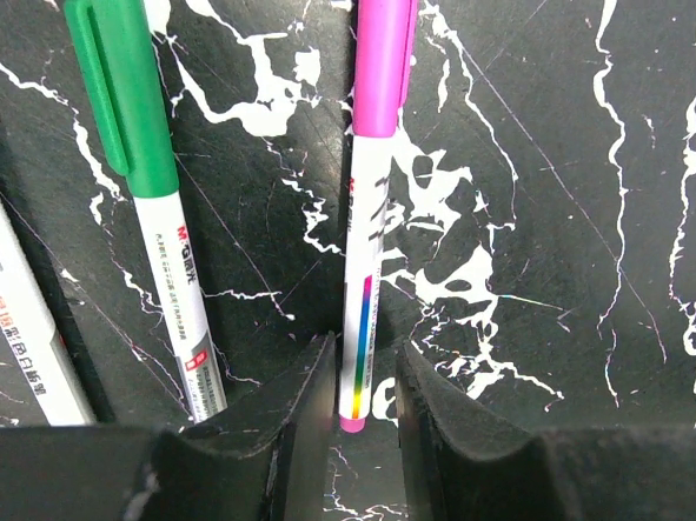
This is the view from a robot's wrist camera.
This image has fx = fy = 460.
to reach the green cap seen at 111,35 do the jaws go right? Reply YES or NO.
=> NO.
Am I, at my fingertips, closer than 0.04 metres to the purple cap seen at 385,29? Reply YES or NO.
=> NO.
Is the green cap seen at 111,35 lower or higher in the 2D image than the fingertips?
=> Higher.
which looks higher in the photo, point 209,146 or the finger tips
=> Point 209,146.
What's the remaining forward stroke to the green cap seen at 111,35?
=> Around 0.009 metres.
